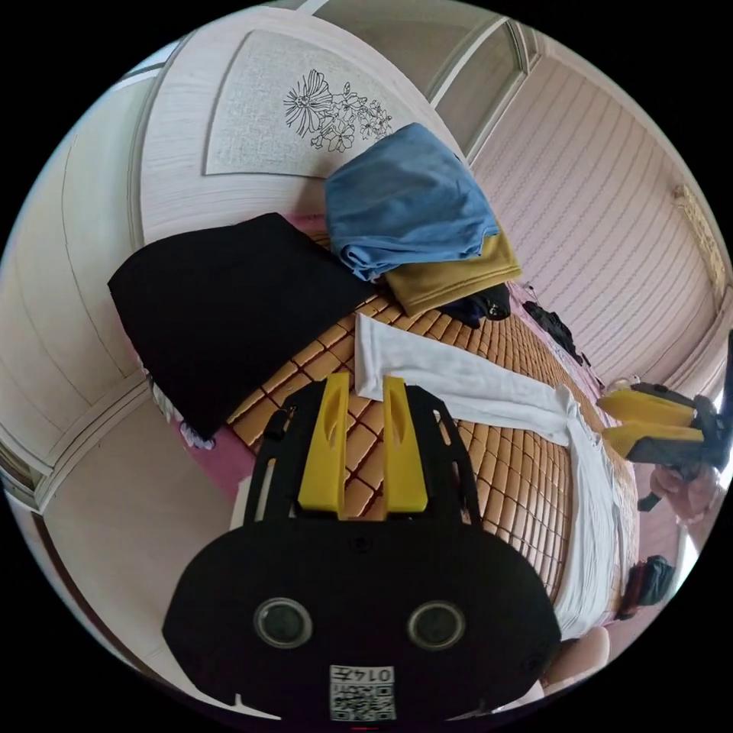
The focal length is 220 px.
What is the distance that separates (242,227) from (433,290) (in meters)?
0.319

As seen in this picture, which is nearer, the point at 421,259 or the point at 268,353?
the point at 268,353

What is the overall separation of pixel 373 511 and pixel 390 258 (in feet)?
1.013

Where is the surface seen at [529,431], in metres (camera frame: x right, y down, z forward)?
(0.283, 0.100, 0.310)

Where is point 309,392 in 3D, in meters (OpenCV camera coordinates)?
(-0.029, 0.009, 0.102)

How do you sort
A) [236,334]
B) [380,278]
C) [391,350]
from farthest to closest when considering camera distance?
[380,278] → [391,350] → [236,334]

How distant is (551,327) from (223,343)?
4.873 feet

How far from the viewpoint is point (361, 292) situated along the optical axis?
0.316m

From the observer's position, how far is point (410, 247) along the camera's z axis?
10.90 inches

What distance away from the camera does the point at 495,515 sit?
197 mm

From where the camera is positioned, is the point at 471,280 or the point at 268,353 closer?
the point at 268,353

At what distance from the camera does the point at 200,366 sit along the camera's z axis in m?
0.150

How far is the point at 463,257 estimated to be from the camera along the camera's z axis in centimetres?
29.2

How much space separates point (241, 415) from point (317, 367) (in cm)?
9.0

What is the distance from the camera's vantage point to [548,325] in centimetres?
97.2

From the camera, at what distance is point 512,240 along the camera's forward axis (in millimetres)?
1377

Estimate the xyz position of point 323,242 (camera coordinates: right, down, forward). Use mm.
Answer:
(-93, -270, 389)

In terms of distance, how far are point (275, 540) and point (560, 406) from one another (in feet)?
2.144

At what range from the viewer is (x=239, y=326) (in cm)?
18.7

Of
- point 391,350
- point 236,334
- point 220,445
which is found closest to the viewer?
point 220,445

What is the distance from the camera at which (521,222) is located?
1.242 m

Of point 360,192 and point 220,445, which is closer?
point 220,445

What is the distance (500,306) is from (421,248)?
0.775 feet
